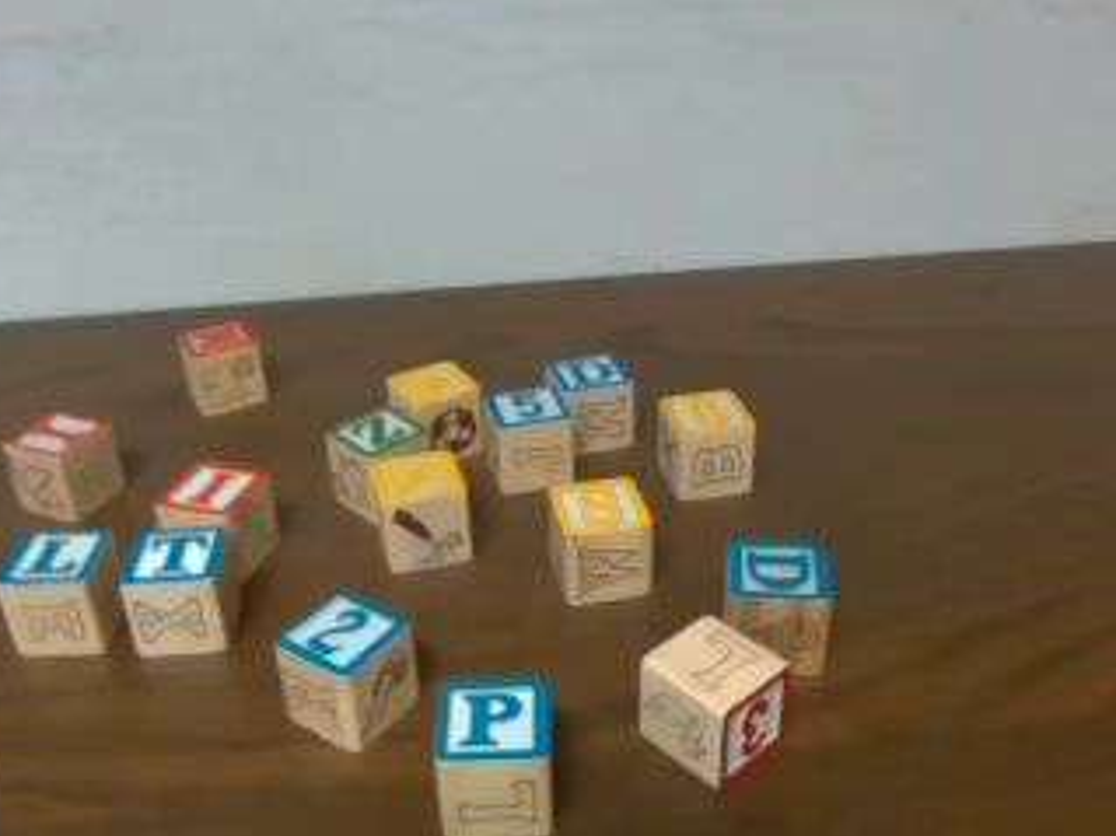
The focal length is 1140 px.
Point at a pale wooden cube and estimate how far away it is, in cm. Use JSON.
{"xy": [344, 655], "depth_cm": 32.3}
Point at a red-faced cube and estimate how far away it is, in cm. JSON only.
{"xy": [222, 494], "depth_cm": 39.8}
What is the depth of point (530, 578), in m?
0.399
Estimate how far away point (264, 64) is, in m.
0.558
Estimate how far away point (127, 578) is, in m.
0.358
